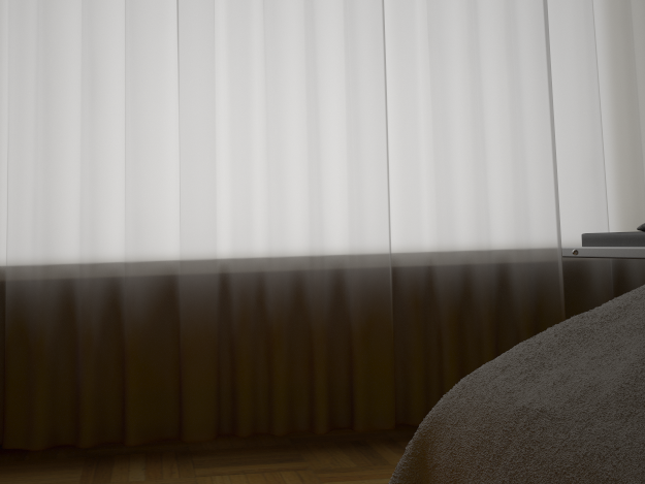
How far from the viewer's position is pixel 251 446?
237cm

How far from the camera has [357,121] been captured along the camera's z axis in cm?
234

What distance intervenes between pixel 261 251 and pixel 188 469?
1.82ft

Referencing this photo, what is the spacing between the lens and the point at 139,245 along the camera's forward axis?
223 cm

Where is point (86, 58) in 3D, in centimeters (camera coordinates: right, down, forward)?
(-58, -45, 220)

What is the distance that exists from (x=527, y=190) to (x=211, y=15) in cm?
94

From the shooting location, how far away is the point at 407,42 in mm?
2388

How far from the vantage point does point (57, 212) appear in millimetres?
2216

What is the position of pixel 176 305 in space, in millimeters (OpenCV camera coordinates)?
(-366, 160, 2291)

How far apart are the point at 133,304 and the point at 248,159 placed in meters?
0.46

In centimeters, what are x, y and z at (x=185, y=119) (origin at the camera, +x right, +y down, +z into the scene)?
(-34, -31, 225)

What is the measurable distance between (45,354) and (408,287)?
92 centimetres

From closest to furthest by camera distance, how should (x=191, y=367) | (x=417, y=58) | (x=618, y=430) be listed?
1. (x=618, y=430)
2. (x=191, y=367)
3. (x=417, y=58)

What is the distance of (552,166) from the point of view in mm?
2441

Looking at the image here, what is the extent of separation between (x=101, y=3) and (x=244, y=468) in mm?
1186

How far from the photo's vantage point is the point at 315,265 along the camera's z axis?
2.31 metres

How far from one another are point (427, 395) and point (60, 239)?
1017 millimetres

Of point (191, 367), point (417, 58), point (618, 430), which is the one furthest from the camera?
point (417, 58)

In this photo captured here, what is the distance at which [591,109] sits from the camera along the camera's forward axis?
97.2 inches

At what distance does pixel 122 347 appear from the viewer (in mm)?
2254

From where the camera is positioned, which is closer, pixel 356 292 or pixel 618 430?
pixel 618 430

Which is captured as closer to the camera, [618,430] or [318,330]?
[618,430]
